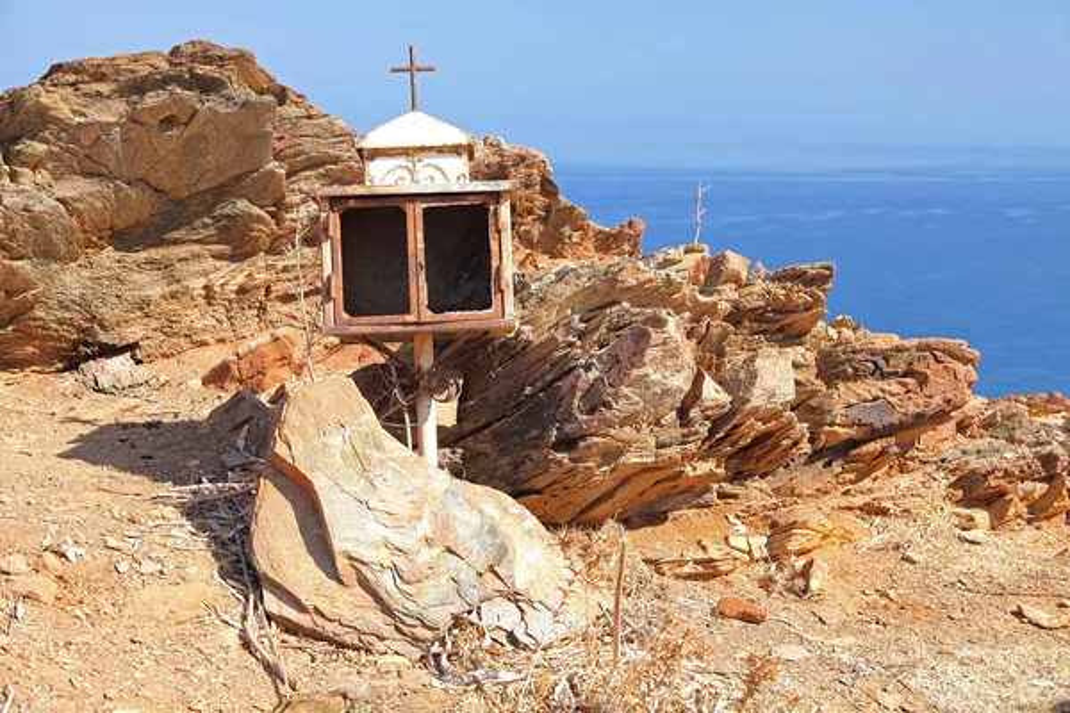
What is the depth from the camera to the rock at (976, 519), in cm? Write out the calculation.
Opposite edges: (959, 519), (990, 519)
True span across the line of sight ~ 33.9 cm
Span in pixels = 990 - 959 = 31 px
Focal length ~ 1120 px
Distance from the camera = focal length * true span / span in pixels = 1120 * 33.9 / 31 = 1224.8 cm
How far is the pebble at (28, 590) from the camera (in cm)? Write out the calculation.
Opposite edges: (4, 578), (59, 593)
True span across the line of sight ~ 38.4 cm
Span in pixels = sqrt((59 - 4)**2 + (593 - 578)**2) = 57 px
Distance from the camera = focal length * true span / span in pixels = 1120 * 38.4 / 57 = 754.5 cm
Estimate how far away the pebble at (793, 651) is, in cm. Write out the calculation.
Opposite edges: (771, 652), (810, 653)
True span across the line of sight ~ 30.9 cm
Span in pixels = sqrt((810 - 771)**2 + (653 - 652)**2) = 39 px
Distance from the camera = focal length * true span / span in pixels = 1120 * 30.9 / 39 = 887.4 cm
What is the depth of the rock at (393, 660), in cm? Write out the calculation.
Opposite edges: (374, 662), (412, 662)
True span across the line of sight ~ 25.1 cm
Span in pixels = 412 - 374 = 38 px
Distance from the camera = focal length * true span / span in pixels = 1120 * 25.1 / 38 = 739.8 cm
